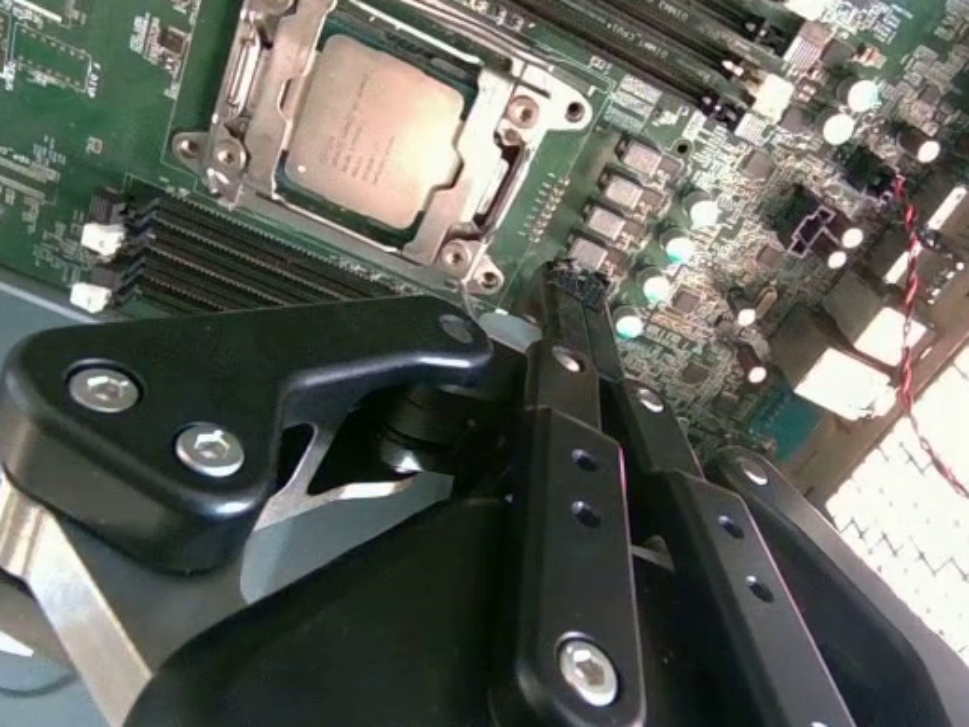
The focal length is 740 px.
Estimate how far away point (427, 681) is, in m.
0.07
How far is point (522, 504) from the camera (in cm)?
8.3
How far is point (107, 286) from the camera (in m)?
0.21
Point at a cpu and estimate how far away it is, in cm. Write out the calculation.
Location: (375, 135)
Edge pixels: (301, 103), (457, 170)
Span in pixels = sqrt((457 - 301)^2 + (170 - 103)^2) = 170 px
Actual span: about 4.5 cm
Depth = focal length * actual span / span in pixels = 740 * 4.5 / 170 = 19.6 cm
